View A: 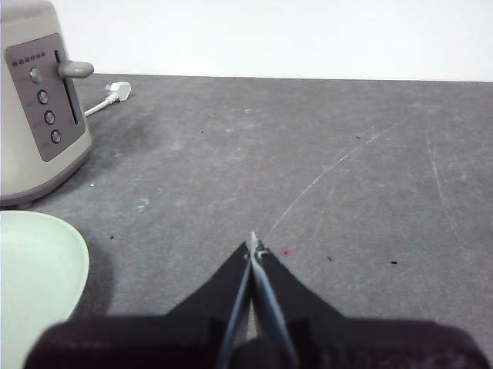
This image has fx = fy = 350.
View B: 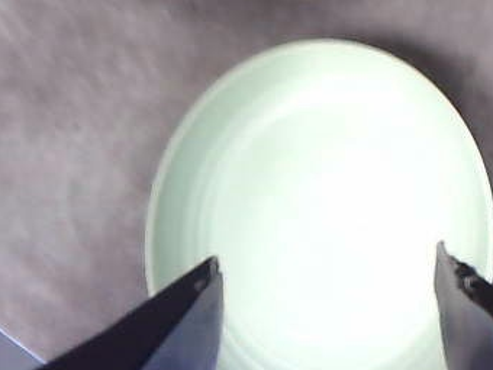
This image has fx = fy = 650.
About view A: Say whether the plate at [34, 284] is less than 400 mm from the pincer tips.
yes
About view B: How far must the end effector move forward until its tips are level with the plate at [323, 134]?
211 mm
